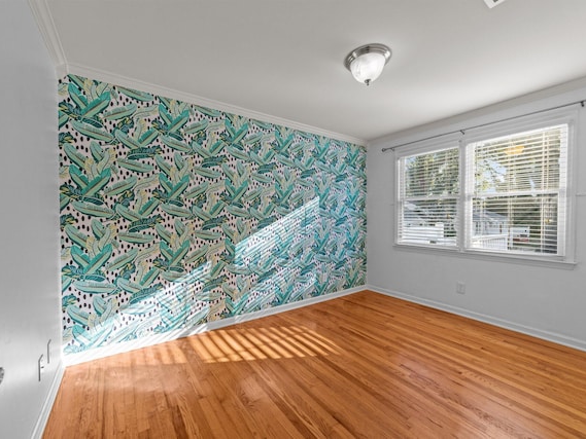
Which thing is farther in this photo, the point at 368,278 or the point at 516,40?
the point at 368,278

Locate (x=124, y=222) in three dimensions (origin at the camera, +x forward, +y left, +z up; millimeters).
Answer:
(2354, 1546, -28)

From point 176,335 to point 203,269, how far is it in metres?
0.71

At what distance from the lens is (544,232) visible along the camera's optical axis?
9.24ft

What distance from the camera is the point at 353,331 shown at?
288 cm

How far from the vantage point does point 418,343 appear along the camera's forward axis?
262 centimetres

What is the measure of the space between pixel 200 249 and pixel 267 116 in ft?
5.94

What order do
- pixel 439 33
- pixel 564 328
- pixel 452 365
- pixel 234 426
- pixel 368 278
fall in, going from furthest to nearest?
pixel 368 278 > pixel 564 328 > pixel 452 365 > pixel 439 33 > pixel 234 426

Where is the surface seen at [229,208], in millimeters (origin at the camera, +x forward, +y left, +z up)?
(2984, 736, 129)

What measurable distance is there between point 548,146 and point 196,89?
3.62 metres

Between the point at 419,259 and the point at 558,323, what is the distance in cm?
148

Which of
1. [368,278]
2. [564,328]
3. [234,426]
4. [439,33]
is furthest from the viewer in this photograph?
[368,278]

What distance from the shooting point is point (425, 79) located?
2.50m

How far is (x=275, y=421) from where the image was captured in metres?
1.62

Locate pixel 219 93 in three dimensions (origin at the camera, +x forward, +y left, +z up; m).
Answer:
(2.68, 0.76, 1.30)

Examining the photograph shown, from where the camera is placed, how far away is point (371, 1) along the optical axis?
5.19 ft

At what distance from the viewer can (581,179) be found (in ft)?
8.44

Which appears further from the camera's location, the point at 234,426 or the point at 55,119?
the point at 55,119

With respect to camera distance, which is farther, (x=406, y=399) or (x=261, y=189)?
(x=261, y=189)

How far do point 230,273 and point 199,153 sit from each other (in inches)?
54.2

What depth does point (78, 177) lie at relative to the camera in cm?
215

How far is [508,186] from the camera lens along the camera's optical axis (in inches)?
119

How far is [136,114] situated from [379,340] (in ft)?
10.6
